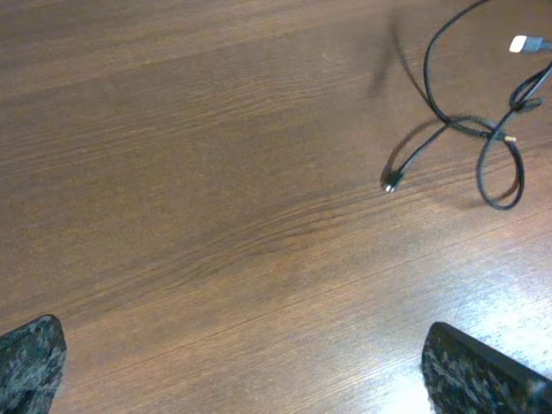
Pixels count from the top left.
If you stretched a string from the point at [138, 262] straight to the point at [114, 86], how long would it be?
=> roughly 220 mm
Depth-wise, the point at [105, 373] or the point at [411, 21]: which comes first?
=> the point at [105, 373]
Find the depth of the point at [138, 262].
=> roughly 404 mm
Let me know whether the point at [508, 339] is farther from the camera than 300 mm. Answer yes or no.
=> yes
What's nearer the camera in this picture, the point at [114, 86] or the point at [107, 315]?
=> the point at [107, 315]
How far does the camera sit from the point at [122, 171]?
=> roughly 425 mm
Distance from the point at [107, 315] to the point at [122, 171]?
=> roughly 162 mm
